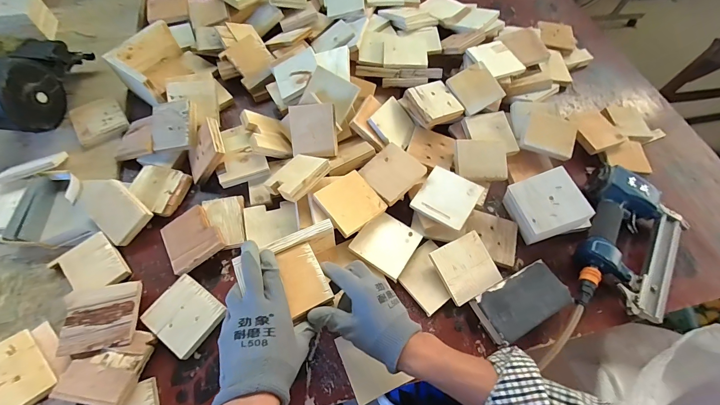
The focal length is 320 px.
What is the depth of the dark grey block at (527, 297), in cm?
48.7
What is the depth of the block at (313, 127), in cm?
56.3
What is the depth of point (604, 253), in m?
0.488
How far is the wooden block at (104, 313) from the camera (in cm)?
44.1
